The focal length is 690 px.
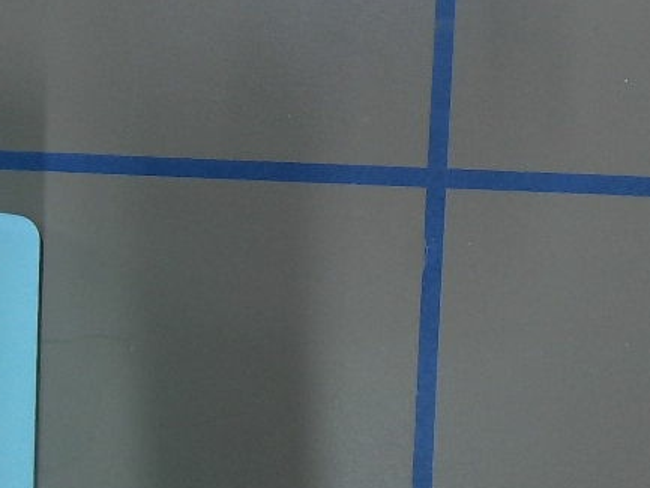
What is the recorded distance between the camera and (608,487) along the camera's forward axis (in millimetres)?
365

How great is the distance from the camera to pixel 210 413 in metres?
0.374

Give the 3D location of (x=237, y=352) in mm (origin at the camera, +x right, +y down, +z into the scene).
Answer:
(-46, 57, 372)

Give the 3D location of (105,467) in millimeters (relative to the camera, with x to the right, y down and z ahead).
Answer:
(-117, 119, 379)

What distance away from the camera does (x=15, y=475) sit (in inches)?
13.95

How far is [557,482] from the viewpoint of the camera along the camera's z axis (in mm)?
366

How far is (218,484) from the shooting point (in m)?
0.376

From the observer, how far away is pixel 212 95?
1.195 ft

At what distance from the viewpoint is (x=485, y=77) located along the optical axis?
356mm

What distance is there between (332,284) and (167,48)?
0.153 meters

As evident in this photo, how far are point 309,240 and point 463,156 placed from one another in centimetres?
9.2

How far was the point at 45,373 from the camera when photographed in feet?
1.238

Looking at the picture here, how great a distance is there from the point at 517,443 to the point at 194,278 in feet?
0.624

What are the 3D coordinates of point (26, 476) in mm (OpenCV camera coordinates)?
(-155, 120, 367)

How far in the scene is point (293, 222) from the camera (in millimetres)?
366

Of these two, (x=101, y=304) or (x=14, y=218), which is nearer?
(x=14, y=218)

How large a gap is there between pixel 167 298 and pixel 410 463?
155 mm

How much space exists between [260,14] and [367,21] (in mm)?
56

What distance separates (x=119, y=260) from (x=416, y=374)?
6.64 inches

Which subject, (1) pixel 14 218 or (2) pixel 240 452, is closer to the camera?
(1) pixel 14 218
